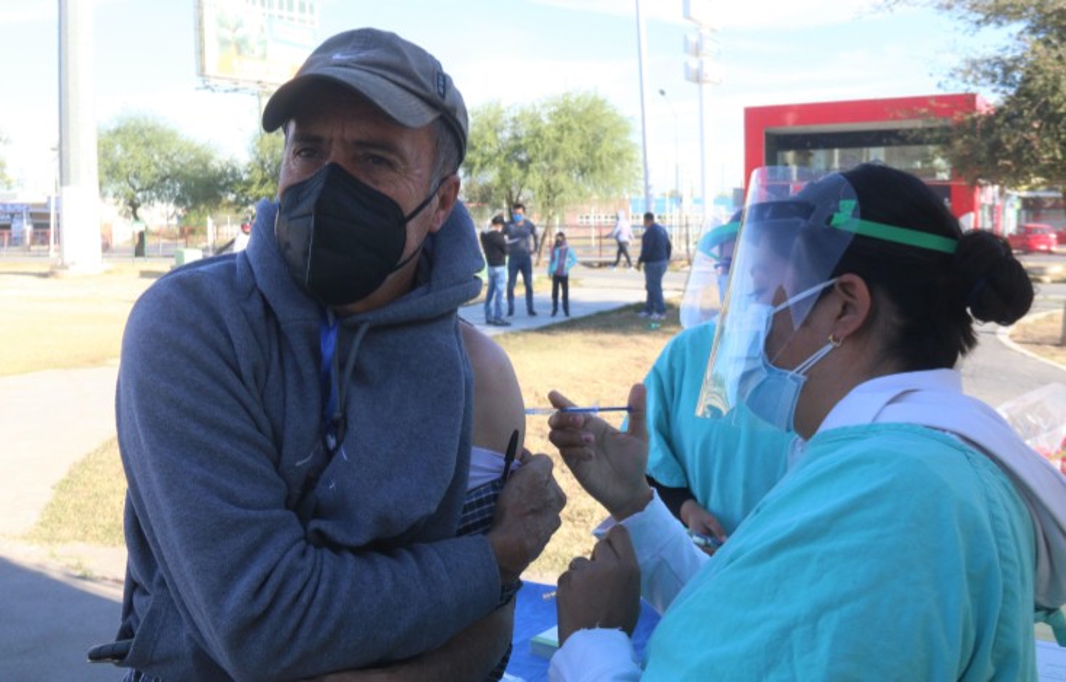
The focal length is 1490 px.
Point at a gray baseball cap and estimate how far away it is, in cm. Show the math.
Position in the image: (378, 81)
Endpoints: (296, 71), (462, 96)
Size in pixels = √((462 - 296)² + (96 - 71)²) = 168 px
Real size ≈ 17.7 cm
Depth = focal length · real size / size in pixels = 1490 · 17.7 / 168 = 157.0 cm
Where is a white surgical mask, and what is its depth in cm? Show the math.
Position in the image: (776, 380)
Endpoints: (766, 421), (800, 292)
Size in pixels = √((800 - 766)² + (421 - 292)²) = 133 px
Real size ≈ 14.3 cm
Depth = focal length · real size / size in pixels = 1490 · 14.3 / 133 = 160.2 cm
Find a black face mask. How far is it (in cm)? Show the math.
Position in the image: (342, 235)
Endpoints: (279, 200), (400, 267)
Size in pixels = √((400 - 279)² + (267 - 200)²) = 138 px
Real size ≈ 14.4 cm
Depth = focal length · real size / size in pixels = 1490 · 14.4 / 138 = 155.5 cm
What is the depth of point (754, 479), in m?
2.362
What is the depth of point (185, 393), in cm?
143.0
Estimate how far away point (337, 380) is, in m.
1.522
